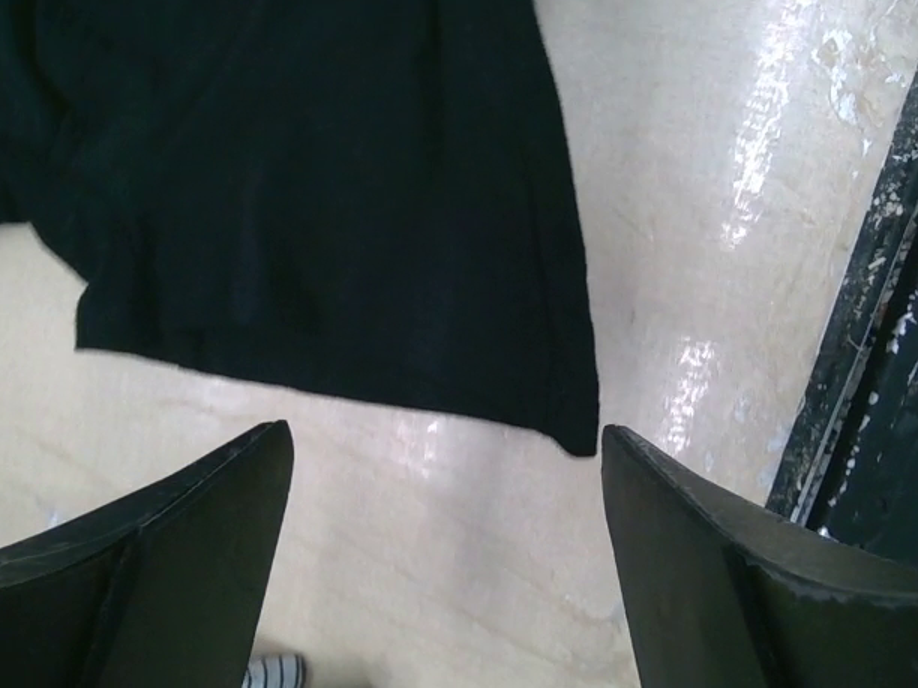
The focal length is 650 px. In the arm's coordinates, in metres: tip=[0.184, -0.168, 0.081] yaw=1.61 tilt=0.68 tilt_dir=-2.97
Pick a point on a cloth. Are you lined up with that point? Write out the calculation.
Cloth: at (267, 137)
Going straight down, the gripper lands at: (476, 368)
Error right in the picture ≈ -0.067 m
Error up in the picture ≈ 0.076 m
Picture right, in the arm's axes = (cos(yaw), sin(yaw)) = (cos(1.61), sin(1.61)) = (-0.039, 0.999)
Picture up, in the arm's axes = (-sin(yaw), cos(yaw)) = (-0.999, -0.039)
Move = error right × picture right + error up × picture up = -0.067 × (-0.039, 0.999) + 0.076 × (-0.999, -0.039) = (-0.073, -0.070) m
New position = tip + move = (0.184, -0.168) + (-0.073, -0.070) = (0.111, -0.238) m
Length of the move = √((-0.073)² + (-0.070)²) = 0.101 m
Lined up (within 0.02 m)? 0.101 ≥ 0.02, so no
